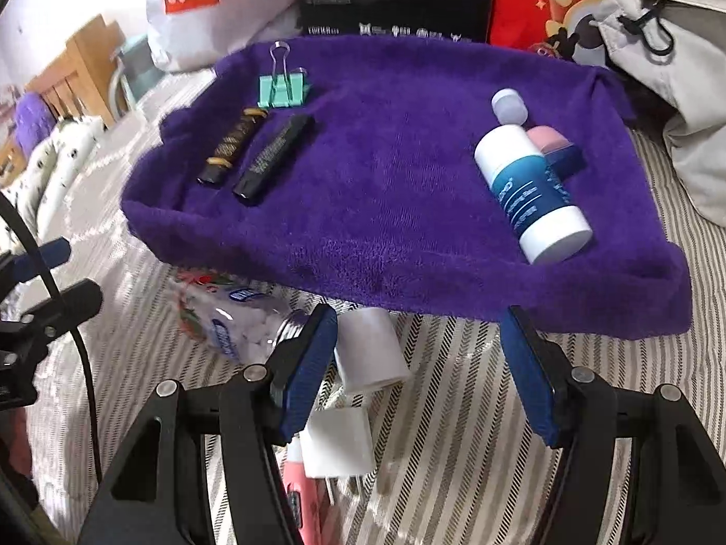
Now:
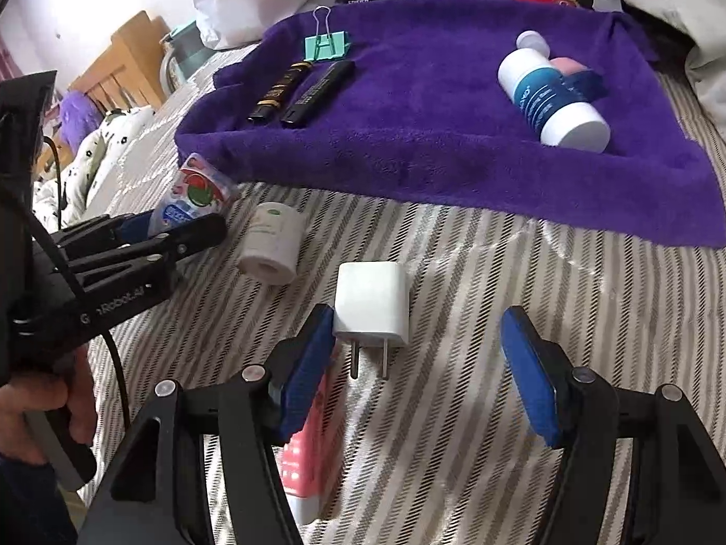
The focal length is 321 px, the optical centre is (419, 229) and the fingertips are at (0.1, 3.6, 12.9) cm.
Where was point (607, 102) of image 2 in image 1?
[583, 177]
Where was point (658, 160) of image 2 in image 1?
[635, 266]
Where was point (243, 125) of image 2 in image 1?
[191, 187]
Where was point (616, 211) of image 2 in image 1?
[590, 317]
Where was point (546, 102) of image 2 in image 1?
[530, 204]
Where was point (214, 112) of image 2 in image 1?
[161, 168]
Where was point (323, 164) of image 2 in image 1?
[287, 268]
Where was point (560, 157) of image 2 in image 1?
[541, 276]
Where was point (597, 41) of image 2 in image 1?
[576, 99]
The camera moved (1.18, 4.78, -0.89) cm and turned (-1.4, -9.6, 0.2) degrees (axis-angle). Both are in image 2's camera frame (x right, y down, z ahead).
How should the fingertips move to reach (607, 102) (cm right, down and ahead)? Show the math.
Same point in image 1: (583, 177)
Lens distortion: too large to triangulate
Depth by eye ≈ 18.3 cm
Right of the camera ≈ 13.2 cm
Down from the camera ≈ -8.8 cm
From the fingertips = (right, down, depth) - fingertips = (13.2, -8.8, 18.3) - (0.1, 3.6, 12.9) = (13.1, -12.4, 5.4) cm
Between the fingers? no
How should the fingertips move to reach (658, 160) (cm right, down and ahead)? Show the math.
Same point in image 1: (635, 266)
Lens distortion: too large to triangulate
Depth by eye ≈ 12.9 cm
Right of the camera ≈ 12.4 cm
Down from the camera ≈ -3.6 cm
From the fingertips = (right, down, depth) - fingertips = (12.4, -3.6, 12.9) - (0.1, 3.6, 12.9) = (12.3, -7.2, 0.0) cm
Between the fingers? no
